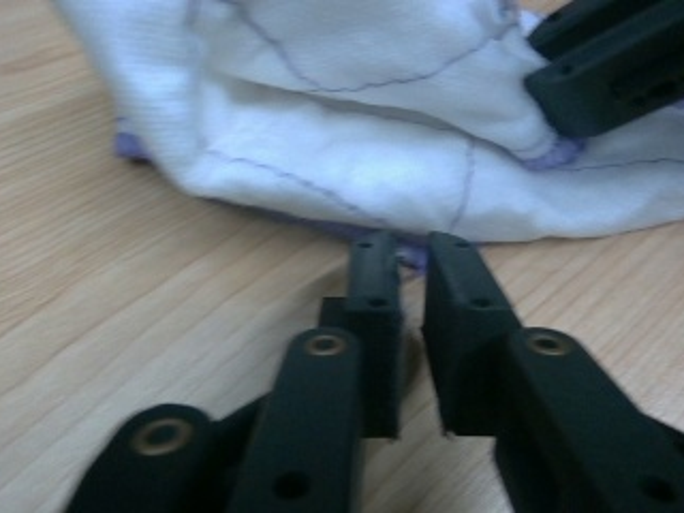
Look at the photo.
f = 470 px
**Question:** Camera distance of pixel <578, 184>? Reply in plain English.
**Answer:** The range from the camera to pixel <578, 184> is 12.2 centimeters.

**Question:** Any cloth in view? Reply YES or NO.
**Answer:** YES

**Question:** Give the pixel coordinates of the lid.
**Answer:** No lid in view, so I can't say.

